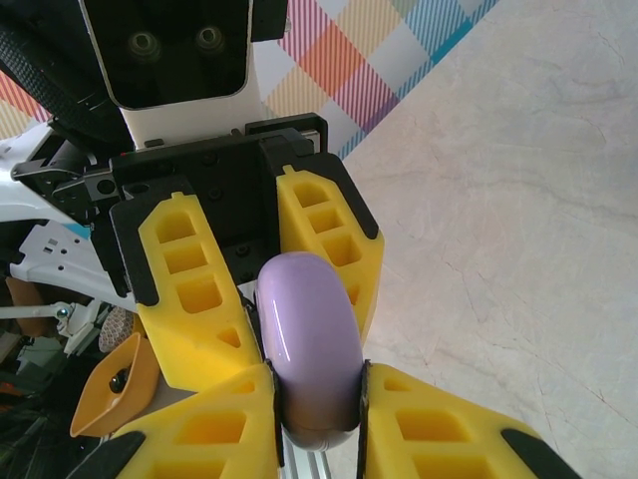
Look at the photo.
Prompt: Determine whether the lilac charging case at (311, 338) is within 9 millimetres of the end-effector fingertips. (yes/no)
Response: no

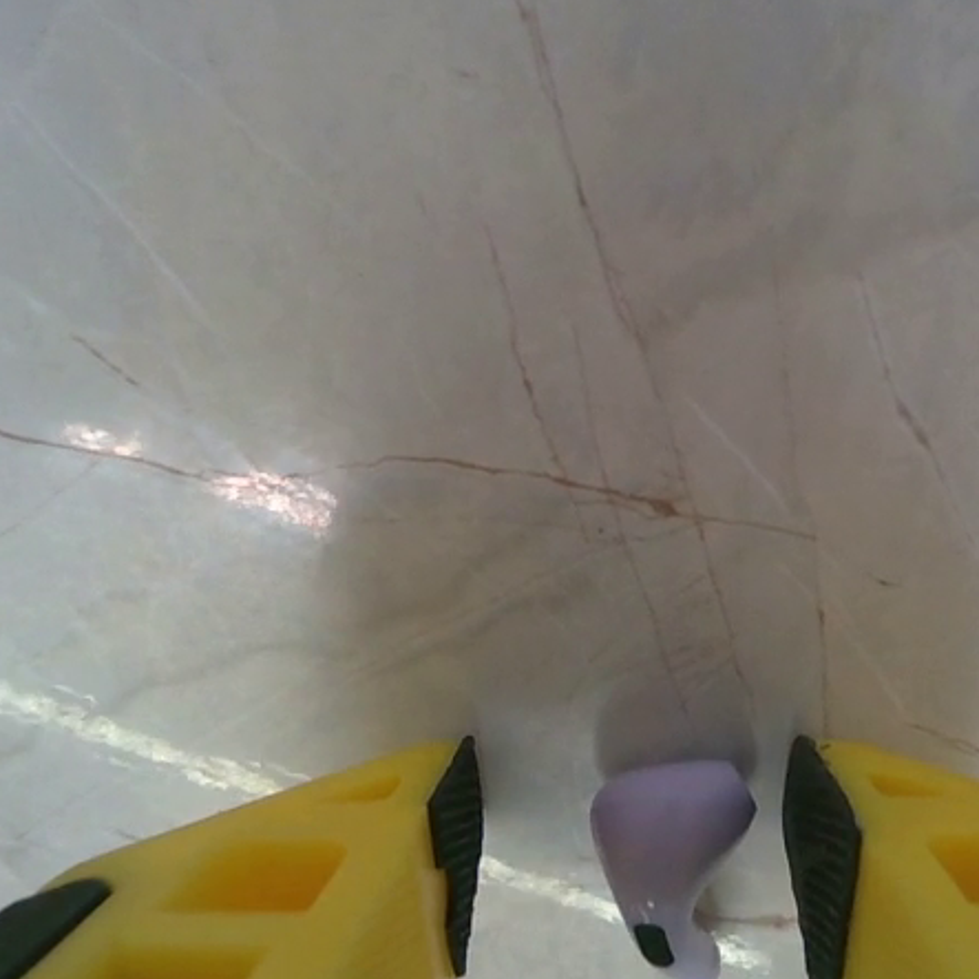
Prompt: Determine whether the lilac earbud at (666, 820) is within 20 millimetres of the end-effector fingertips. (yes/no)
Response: yes

